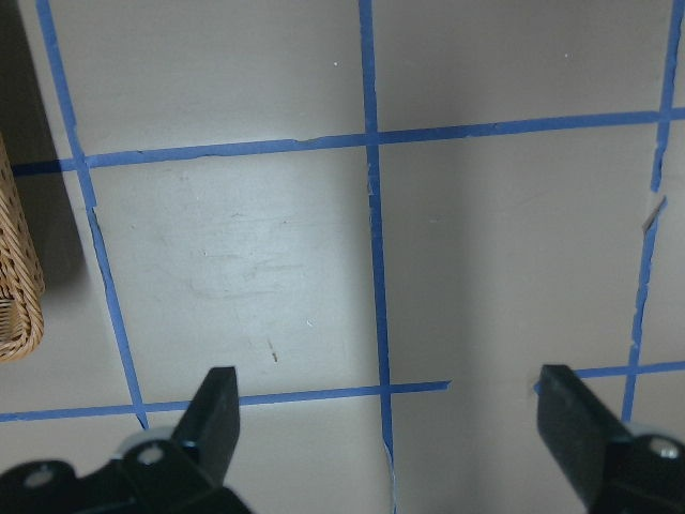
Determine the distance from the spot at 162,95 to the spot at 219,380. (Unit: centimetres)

31.9

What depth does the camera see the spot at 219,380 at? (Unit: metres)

0.133

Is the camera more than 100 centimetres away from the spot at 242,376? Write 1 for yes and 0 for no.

0

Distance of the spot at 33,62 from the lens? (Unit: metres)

0.377

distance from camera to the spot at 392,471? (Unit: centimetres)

51.0

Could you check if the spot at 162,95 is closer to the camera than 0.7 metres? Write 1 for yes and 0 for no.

1

